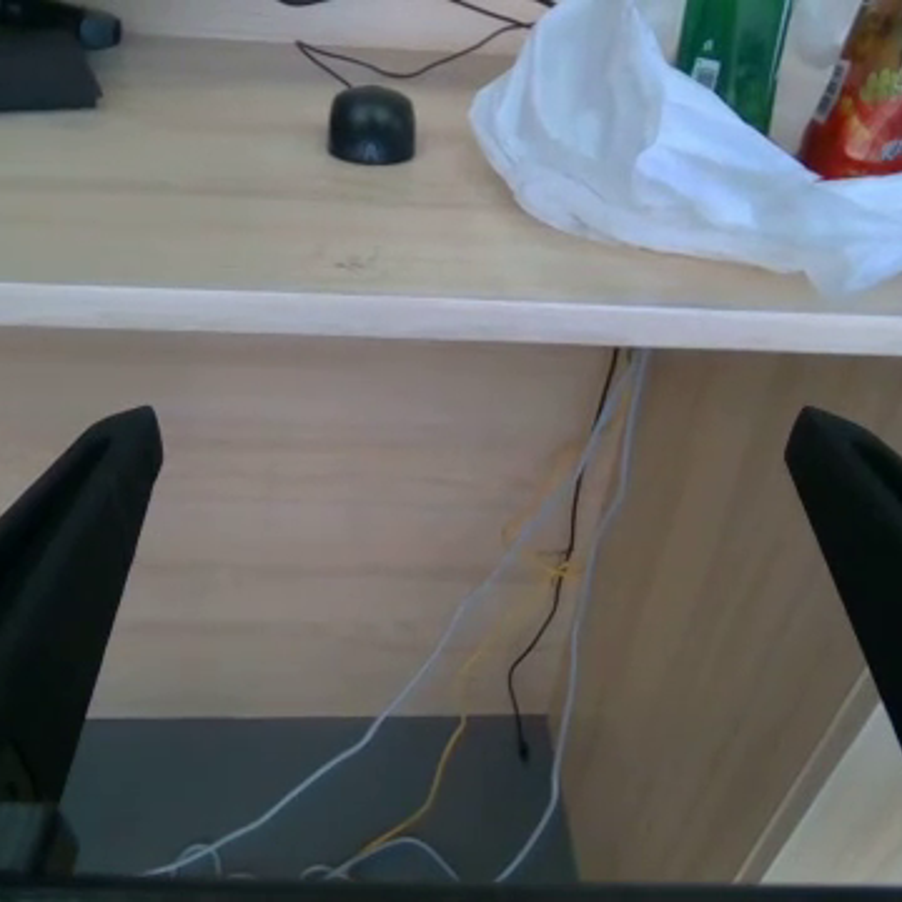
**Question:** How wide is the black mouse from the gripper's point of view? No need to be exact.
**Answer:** about 2 in

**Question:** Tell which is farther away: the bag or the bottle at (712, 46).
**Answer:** the bottle

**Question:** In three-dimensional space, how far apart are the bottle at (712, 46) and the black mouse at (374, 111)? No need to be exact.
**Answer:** about 7 in

